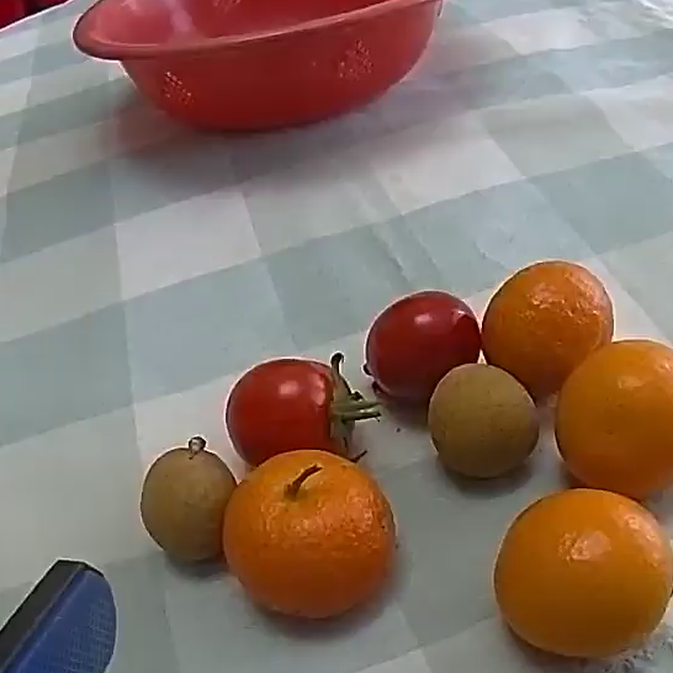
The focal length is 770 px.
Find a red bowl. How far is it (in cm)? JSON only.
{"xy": [295, 28], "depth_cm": 27.2}
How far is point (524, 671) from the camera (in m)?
0.156
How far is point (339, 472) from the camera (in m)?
0.170
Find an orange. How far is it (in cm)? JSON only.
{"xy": [582, 568], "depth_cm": 14.5}
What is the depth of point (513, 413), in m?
0.190
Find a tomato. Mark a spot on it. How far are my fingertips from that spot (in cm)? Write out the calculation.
Where the fingertips would meet: pixel (424, 558), depth ≈ 13.1 cm
Tomato: pixel (424, 335), depth ≈ 20.4 cm
Forward = object depth − fingertip depth = 20.4 − 13.1 = 7.3 cm
Right of the fingertips ≈ 0.0 cm
Down from the fingertips ≈ -4.1 cm
Straight-line distance = √(forward² + right² + down²) = √(7.3² + 0.0² + (-4.1)²) = 8.4 cm
